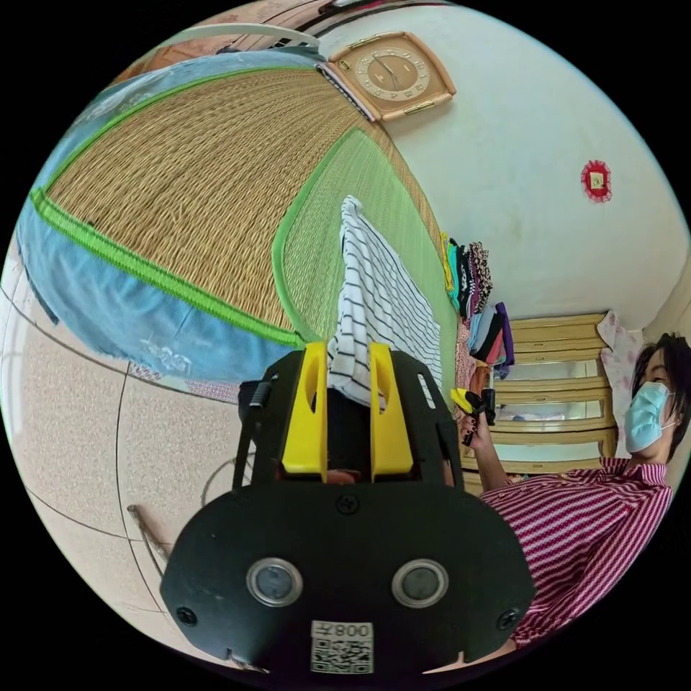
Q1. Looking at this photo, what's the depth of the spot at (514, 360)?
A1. That's 1307 mm.

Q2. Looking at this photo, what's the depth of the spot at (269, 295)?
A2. That's 192 mm.

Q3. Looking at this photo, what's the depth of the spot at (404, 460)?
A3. That's 63 mm.

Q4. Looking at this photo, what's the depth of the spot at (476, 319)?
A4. That's 1345 mm.

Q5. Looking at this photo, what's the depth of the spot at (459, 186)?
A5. That's 717 mm.

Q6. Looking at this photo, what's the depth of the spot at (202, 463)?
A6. That's 532 mm.

